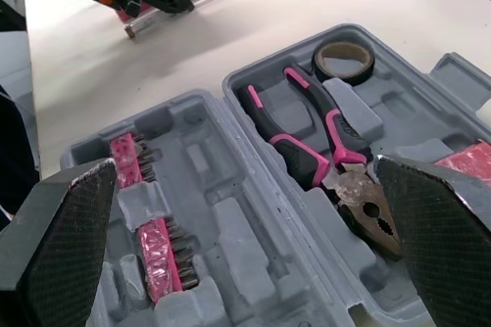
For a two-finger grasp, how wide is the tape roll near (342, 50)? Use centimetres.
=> 4.2 cm.
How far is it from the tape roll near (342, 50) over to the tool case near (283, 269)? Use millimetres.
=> 174 mm.
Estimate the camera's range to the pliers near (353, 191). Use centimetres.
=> 21.2 cm.
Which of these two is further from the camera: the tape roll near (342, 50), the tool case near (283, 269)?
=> The tape roll.
